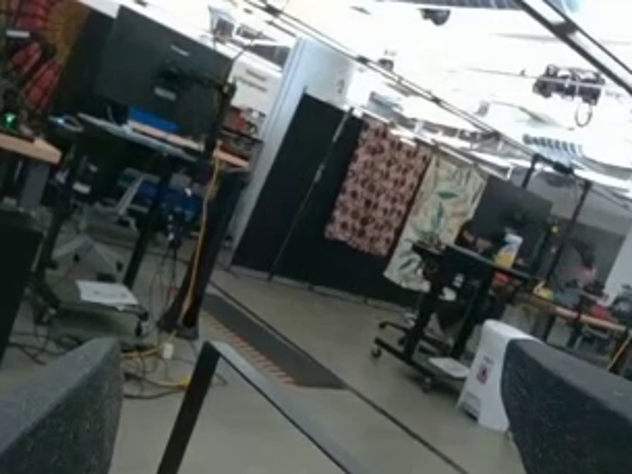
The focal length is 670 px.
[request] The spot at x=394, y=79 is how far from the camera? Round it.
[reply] ~17ft
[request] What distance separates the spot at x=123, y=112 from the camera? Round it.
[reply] ~9ft
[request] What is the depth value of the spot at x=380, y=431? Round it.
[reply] ~10ft
